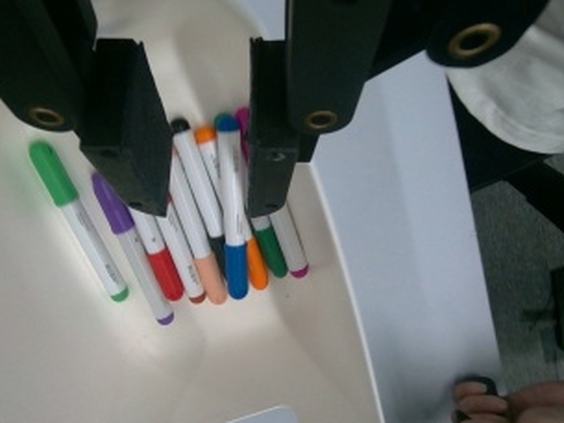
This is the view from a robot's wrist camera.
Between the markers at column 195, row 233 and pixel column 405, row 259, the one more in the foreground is the markers at column 195, row 233.
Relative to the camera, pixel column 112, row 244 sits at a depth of 0.296 m.
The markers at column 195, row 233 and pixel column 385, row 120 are 0.165 m apart.
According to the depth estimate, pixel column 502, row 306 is 1.273 m from the camera.
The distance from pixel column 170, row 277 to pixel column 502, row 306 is 1.250 m.
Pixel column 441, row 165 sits 0.327 m from the camera.
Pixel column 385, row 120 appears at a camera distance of 0.308 m.
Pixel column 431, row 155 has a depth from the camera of 0.323 m.
